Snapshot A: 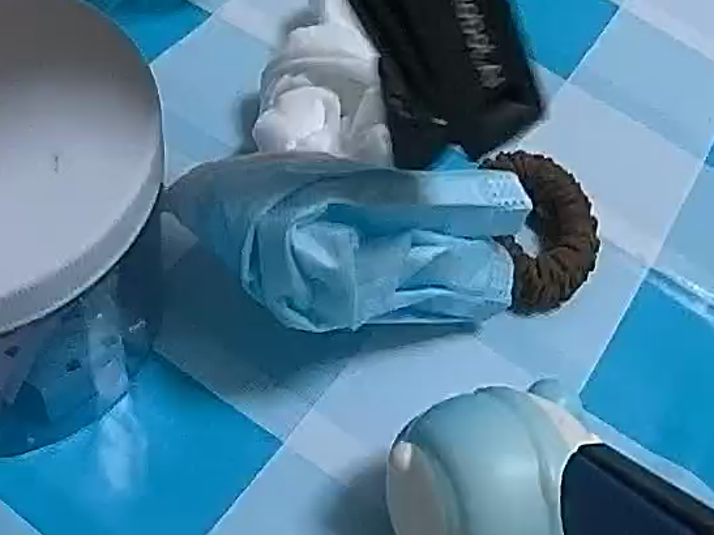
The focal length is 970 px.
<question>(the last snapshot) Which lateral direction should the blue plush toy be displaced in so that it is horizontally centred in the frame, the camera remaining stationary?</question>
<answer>left</answer>
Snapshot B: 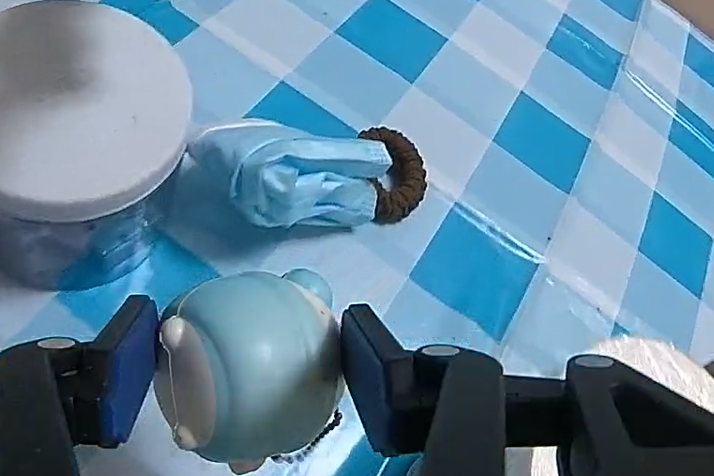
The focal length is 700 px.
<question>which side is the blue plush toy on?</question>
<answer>left</answer>
